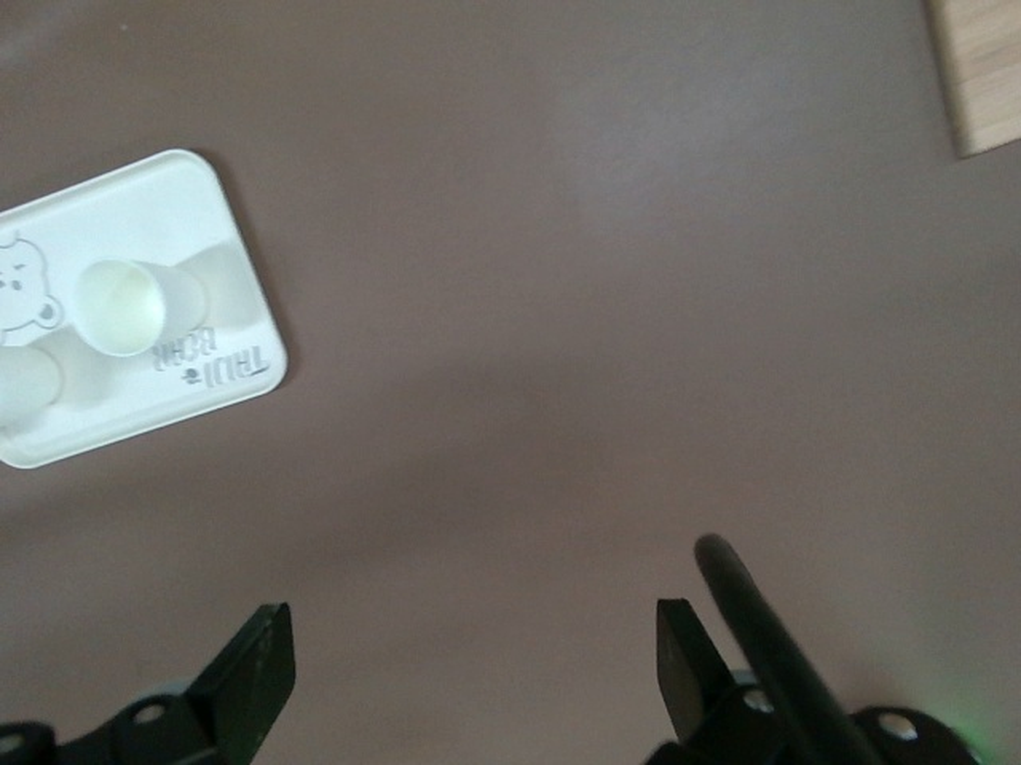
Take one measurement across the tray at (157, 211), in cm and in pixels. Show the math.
Physical size ≈ 22.1 cm
Edges: (70, 188), (151, 429)
Size in the image = sqrt((151 - 70)^2 + (429 - 188)^2) = 254 px
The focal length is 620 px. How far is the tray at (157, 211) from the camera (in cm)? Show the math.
Distance from the camera = focal length * physical size / size in the image = 620 * 22.1 / 254 = 53.9 cm
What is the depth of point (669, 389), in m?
0.543
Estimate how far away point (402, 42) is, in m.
0.498
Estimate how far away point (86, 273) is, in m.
0.484
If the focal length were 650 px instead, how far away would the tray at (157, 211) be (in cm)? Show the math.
Distance from the camera = focal length * physical size / size in the image = 650 * 22.1 / 254 = 56.6 cm
